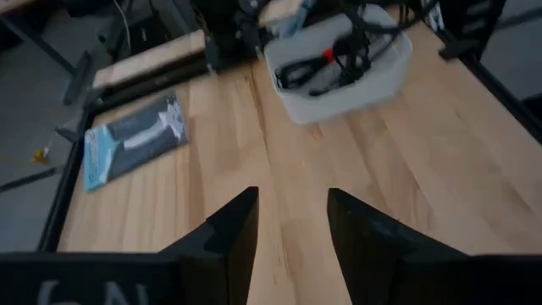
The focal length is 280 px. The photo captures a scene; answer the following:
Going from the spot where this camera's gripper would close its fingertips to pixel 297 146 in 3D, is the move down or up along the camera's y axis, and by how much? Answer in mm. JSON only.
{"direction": "up", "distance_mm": 32}

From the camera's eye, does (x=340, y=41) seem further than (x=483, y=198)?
Yes

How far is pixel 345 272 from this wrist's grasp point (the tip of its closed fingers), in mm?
32

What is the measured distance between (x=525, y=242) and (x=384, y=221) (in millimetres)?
321

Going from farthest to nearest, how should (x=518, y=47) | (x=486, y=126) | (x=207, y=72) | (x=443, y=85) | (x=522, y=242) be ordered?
(x=518, y=47) → (x=207, y=72) → (x=443, y=85) → (x=486, y=126) → (x=522, y=242)

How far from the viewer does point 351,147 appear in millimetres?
403

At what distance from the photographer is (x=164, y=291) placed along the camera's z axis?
34 mm

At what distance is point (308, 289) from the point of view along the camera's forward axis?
0.318 m

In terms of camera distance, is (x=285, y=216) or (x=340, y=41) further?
(x=340, y=41)

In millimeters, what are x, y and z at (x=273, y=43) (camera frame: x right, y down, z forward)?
(2, -188, 462)

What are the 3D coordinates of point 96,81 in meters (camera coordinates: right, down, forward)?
(-0.459, -0.190, 0.705)

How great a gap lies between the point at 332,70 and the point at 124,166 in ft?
1.345

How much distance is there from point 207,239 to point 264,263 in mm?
307

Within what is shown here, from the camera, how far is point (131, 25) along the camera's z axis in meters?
2.178

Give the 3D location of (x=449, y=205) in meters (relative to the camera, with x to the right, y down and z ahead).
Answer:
(0.210, 0.060, 0.324)

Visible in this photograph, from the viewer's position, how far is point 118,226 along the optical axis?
1.464 ft

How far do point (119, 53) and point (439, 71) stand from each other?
2782 mm

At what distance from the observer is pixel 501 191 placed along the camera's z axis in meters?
0.316

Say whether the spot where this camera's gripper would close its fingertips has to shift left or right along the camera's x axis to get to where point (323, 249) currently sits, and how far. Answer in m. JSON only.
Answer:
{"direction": "right", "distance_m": 0.052}

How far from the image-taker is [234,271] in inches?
2.52

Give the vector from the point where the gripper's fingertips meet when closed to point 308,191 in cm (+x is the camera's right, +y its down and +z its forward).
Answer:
(4.0, 3.1, 27.6)

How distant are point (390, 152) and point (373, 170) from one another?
1.43 inches

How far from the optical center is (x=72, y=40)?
2.967 meters

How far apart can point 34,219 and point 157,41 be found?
57.50 inches

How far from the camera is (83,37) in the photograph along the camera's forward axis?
9.607ft

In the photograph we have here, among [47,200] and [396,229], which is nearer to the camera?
[396,229]

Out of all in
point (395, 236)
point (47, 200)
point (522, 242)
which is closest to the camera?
point (395, 236)
